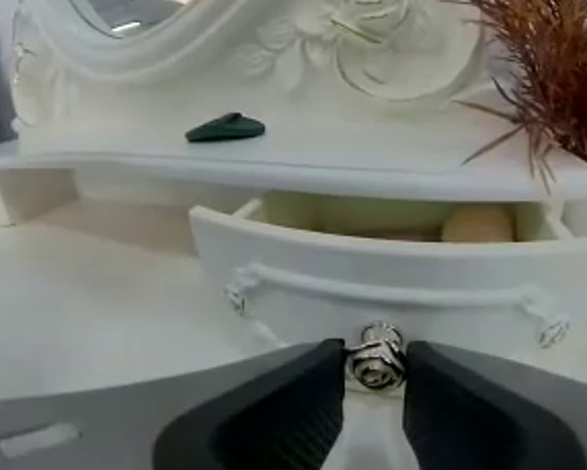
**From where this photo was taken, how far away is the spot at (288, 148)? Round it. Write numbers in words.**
seventeen centimetres

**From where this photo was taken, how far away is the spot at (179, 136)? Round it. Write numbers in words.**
twenty-four centimetres

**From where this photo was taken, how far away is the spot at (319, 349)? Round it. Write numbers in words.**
ten centimetres

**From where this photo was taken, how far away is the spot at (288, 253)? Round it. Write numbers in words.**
twelve centimetres

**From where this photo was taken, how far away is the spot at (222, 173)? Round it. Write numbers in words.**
sixteen centimetres

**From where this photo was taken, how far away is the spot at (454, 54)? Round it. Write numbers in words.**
eighteen centimetres

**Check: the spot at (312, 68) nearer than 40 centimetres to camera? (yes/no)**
yes

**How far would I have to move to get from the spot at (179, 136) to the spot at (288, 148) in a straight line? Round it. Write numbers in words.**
twelve centimetres

